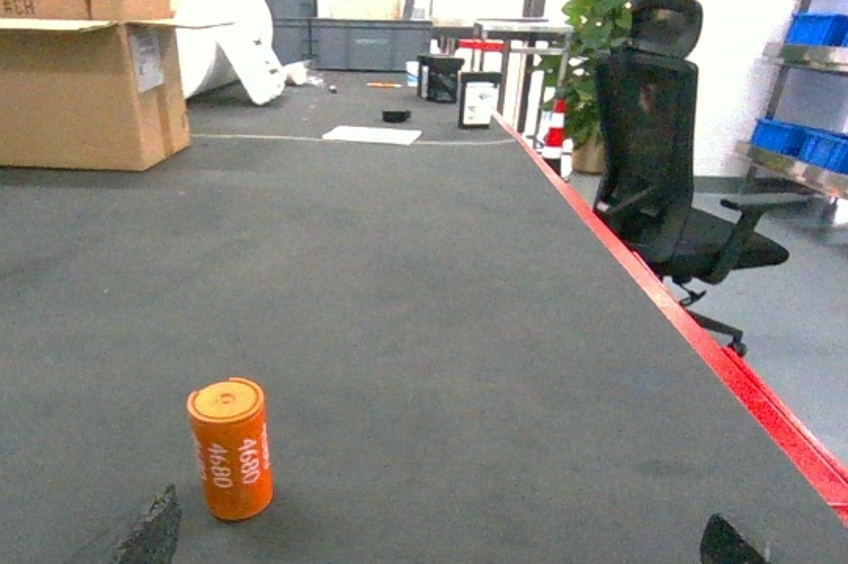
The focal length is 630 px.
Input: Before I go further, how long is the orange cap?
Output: Roughly 8.9 cm
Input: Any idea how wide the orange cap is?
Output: Roughly 4.3 cm
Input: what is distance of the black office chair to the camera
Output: Roughly 176.8 cm
